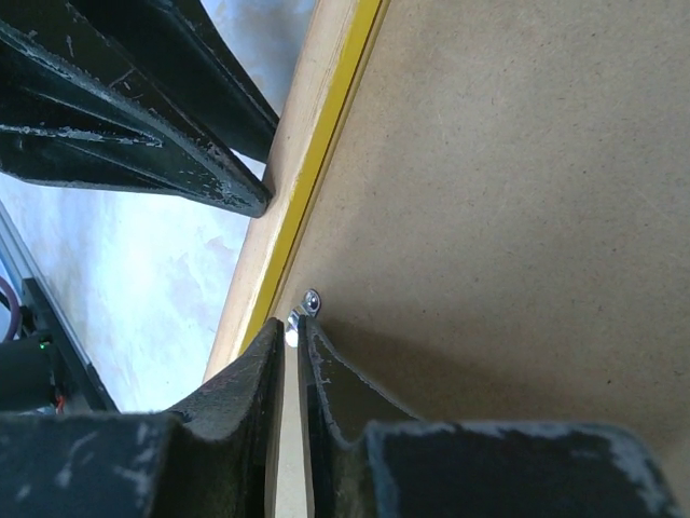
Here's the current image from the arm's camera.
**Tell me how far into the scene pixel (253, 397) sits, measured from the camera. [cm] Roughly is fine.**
8 centimeters

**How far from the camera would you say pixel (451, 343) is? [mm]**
119 millimeters

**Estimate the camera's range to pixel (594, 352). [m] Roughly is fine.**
0.10 meters

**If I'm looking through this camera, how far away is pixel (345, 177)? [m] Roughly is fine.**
0.14 meters

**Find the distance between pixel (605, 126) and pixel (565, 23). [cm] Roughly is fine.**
2 centimeters

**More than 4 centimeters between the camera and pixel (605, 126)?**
yes

